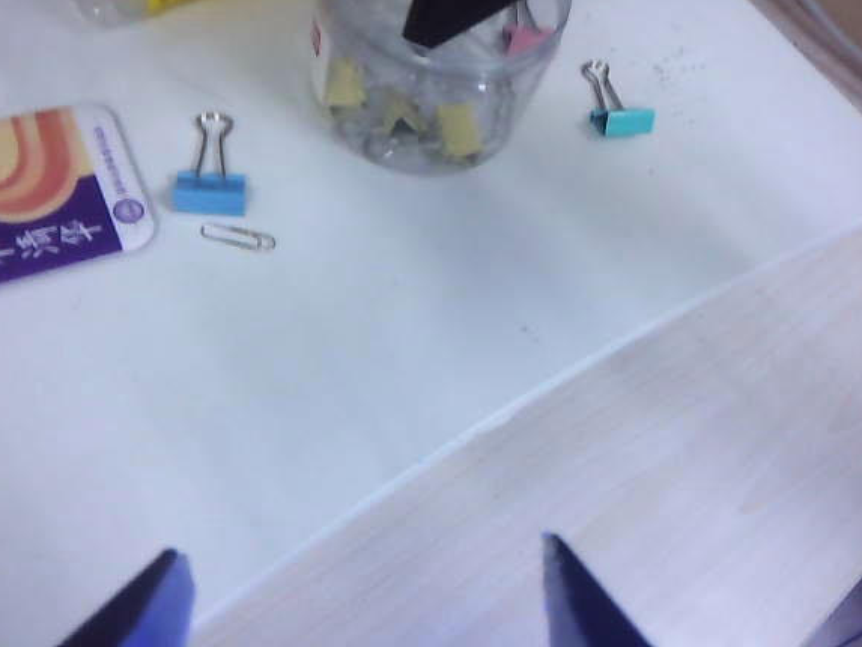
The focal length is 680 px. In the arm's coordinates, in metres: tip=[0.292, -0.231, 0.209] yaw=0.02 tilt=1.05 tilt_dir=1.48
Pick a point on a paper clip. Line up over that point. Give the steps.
Paper clip: at (238, 238)
Going straight down, the gripper lands at: (309, 633)
Gap right in the image ~ -0.042 m
Gap up in the image ~ 0.134 m
Image right, in the arm's axes = (cos(yaw), sin(yaw)) = (cos(0.02), sin(0.02)) = (1.000, 0.020)
Image up, in the arm's axes = (-sin(yaw), cos(yaw)) = (-0.020, 1.000)
Move = gap right * image right + gap up * image up = -0.042 * (1.000, 0.020) + 0.134 * (-0.020, 1.000) = (-0.045, 0.133) m
Target = tip + move = (0.292, -0.231) + (-0.045, 0.133) = (0.247, -0.098) m
Distance to move = sqrt((-0.045)**2 + 0.133**2) = 0.140 m
Lined up to begin with (within 0.02 m)? 0.140 >= 0.02, so no
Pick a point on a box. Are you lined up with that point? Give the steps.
Box: at (434, 68)
Going straight down, the gripper lands at: (309, 633)
Gap right in the image ~ 0.022 m
Gap up in the image ~ 0.182 m
Image right, in the arm's axes = (cos(yaw), sin(yaw)) = (cos(0.02), sin(0.02)) = (1.000, 0.020)
Image up, in the arm's axes = (-sin(yaw), cos(yaw)) = (-0.020, 1.000)
Move = gap right * image right + gap up * image up = 0.022 * (1.000, 0.020) + 0.182 * (-0.020, 1.000) = (0.018, 0.182) m
Target = tip + move = (0.292, -0.231) + (0.018, 0.182) = (0.310, -0.049) m
Distance to move = sqrt(0.018**2 + 0.182**2) = 0.183 m
Lined up (within 0.02 m)? 0.183 >= 0.02, so no
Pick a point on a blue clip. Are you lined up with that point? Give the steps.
Blue clip: at (211, 190)
Going straight down, the gripper lands at: (309, 633)
Gap right in the image ~ -0.055 m
Gap up in the image ~ 0.149 m
Image right, in the arm's axes = (cos(yaw), sin(yaw)) = (cos(0.02), sin(0.02)) = (1.000, 0.020)
Image up, in the arm's axes = (-sin(yaw), cos(yaw)) = (-0.020, 1.000)
Move = gap right * image right + gap up * image up = -0.055 * (1.000, 0.020) + 0.149 * (-0.020, 1.000) = (-0.058, 0.148) m
Target = tip + move = (0.292, -0.231) + (-0.058, 0.148) = (0.234, -0.083) m
Distance to move = sqrt((-0.058)**2 + 0.148**2) = 0.159 m
Lined up (within 0.02 m)? 0.159 >= 0.02, so no
